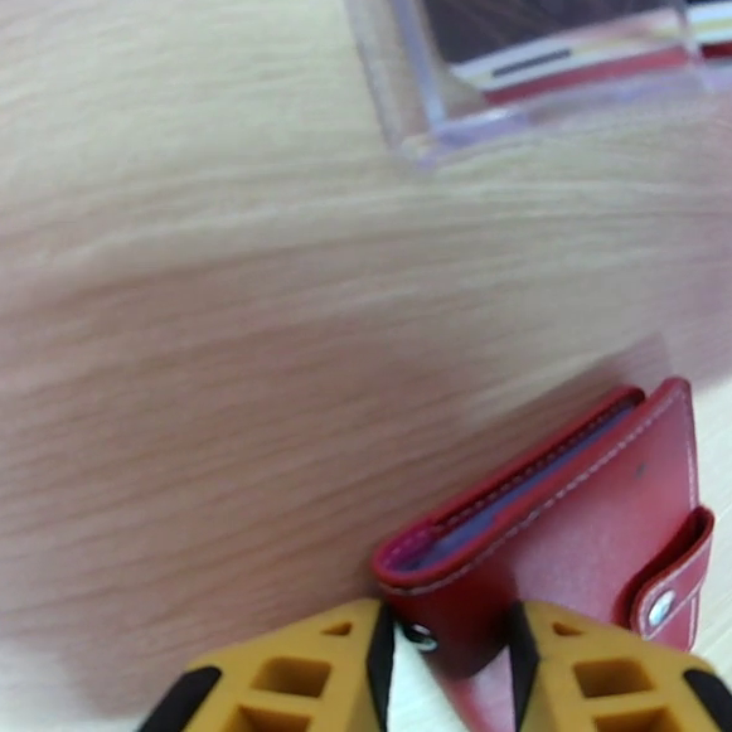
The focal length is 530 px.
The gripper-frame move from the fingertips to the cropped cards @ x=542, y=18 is 1.2 centimeters to the right, 9.9 centimeters up and 1.9 centimeters forward.
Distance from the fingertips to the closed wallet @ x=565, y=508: 2.9 centimeters.
